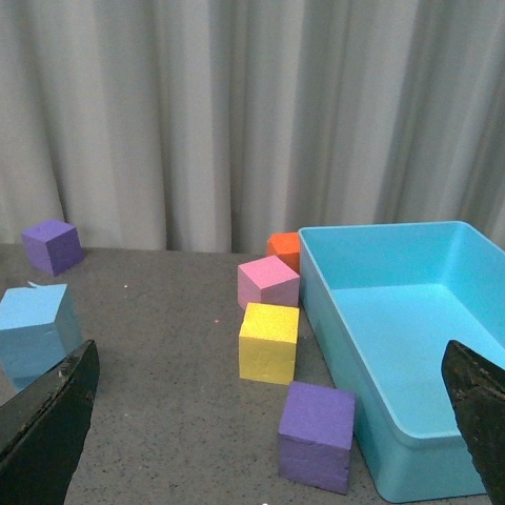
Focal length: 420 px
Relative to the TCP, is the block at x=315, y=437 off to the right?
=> Yes.
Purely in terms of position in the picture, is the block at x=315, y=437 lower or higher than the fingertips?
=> Lower.
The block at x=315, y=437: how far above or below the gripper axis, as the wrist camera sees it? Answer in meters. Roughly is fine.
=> 0.22 down
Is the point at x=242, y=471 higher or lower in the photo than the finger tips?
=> Lower.
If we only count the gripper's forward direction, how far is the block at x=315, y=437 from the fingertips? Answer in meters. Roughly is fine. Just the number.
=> 0.14
